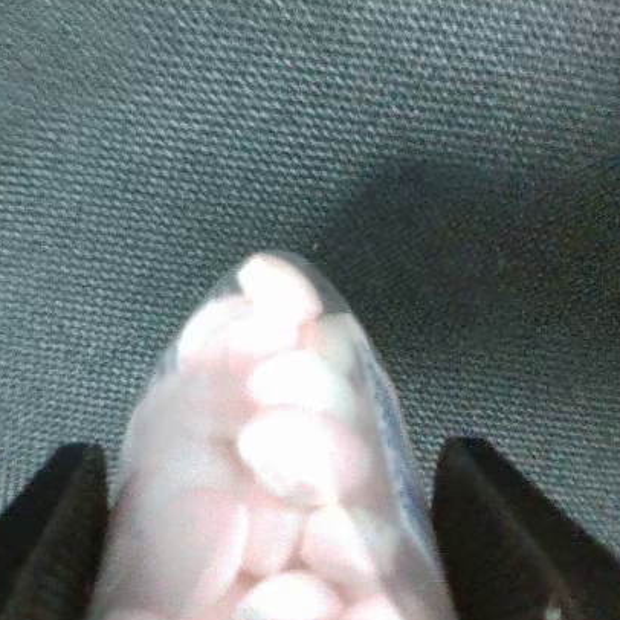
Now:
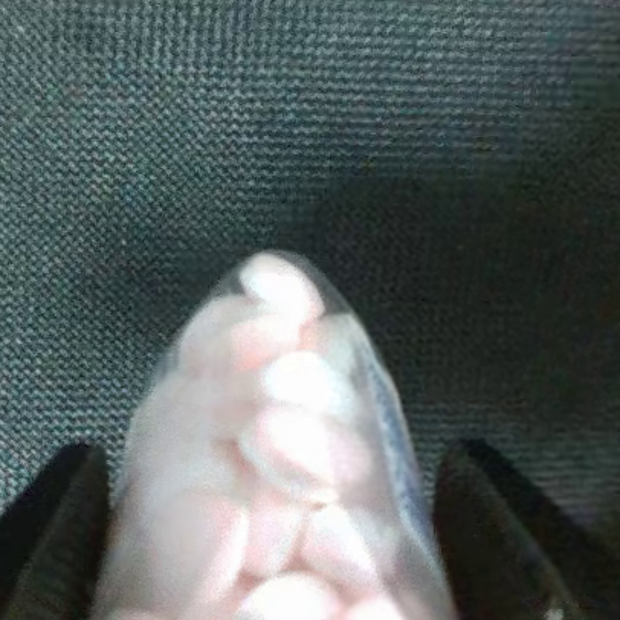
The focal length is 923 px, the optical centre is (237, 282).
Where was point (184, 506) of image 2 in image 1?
moved
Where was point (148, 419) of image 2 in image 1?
moved
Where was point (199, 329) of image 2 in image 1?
moved
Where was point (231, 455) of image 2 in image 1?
moved
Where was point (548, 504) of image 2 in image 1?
on the gripper
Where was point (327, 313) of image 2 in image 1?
moved
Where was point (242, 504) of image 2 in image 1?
moved
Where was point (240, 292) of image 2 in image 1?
moved
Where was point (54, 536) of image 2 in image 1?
on the gripper
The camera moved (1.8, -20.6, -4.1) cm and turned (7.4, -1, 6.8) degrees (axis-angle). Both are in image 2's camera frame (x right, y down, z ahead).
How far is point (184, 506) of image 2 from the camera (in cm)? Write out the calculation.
Match in image 1: it moved, so can't triangulate
Depth ~ 9.1 cm
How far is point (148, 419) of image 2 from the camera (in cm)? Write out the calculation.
Match in image 1: it moved, so can't triangulate
Depth ~ 11.1 cm
